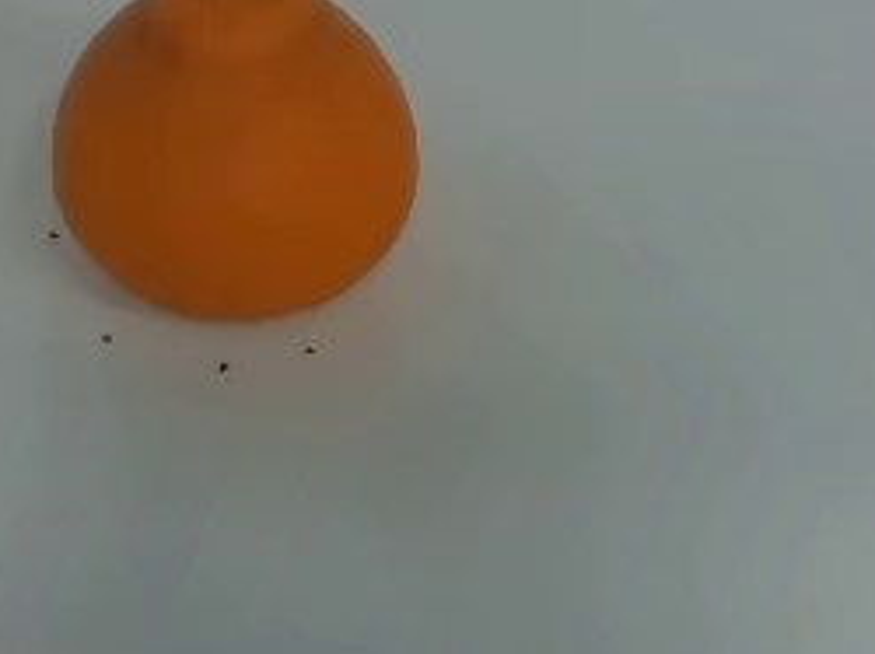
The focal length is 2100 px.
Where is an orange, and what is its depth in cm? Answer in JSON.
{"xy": [236, 162], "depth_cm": 42.9}
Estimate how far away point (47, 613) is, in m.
0.432
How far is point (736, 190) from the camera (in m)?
0.520
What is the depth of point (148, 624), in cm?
43.1
